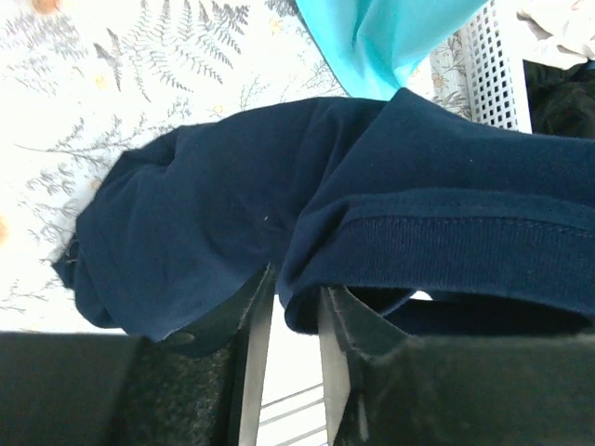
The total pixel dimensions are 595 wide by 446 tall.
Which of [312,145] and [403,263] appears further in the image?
[312,145]

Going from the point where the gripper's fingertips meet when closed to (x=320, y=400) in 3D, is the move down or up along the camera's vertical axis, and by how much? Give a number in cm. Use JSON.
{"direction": "down", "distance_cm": 16.6}

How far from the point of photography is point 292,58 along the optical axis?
384mm

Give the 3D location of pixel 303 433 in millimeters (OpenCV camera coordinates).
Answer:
(4, 218, 380)

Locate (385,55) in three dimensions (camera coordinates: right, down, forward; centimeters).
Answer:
(8.9, -18.0, 37.3)

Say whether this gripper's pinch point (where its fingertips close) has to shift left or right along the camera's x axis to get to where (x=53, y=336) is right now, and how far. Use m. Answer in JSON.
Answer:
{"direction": "left", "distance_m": 0.020}

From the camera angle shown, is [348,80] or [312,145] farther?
[348,80]

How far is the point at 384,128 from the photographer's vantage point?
0.155 m

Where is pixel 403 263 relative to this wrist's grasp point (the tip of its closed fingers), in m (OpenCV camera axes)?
(0.038, -0.007, -0.031)

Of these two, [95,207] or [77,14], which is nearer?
[95,207]

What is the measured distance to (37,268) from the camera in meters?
0.315

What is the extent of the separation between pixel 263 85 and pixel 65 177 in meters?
0.208

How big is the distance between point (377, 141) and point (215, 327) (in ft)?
0.342

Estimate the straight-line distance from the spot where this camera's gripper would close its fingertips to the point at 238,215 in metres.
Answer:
0.080

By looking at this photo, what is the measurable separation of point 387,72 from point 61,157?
1.093 feet

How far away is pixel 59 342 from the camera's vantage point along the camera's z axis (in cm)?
3.5

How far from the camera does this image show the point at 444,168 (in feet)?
0.441

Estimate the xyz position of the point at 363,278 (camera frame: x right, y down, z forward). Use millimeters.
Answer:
(21, 17, 121)

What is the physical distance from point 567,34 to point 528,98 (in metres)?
0.066

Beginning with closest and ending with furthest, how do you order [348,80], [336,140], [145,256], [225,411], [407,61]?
[225,411] < [336,140] < [145,256] < [407,61] < [348,80]

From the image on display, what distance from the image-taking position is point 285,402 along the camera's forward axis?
37.5cm

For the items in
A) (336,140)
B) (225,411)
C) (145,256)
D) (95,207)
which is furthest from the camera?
(95,207)

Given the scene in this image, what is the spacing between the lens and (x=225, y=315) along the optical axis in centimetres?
9.3

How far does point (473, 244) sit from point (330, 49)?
34.2 centimetres

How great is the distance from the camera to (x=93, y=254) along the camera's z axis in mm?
277

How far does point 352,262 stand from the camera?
4.87 inches
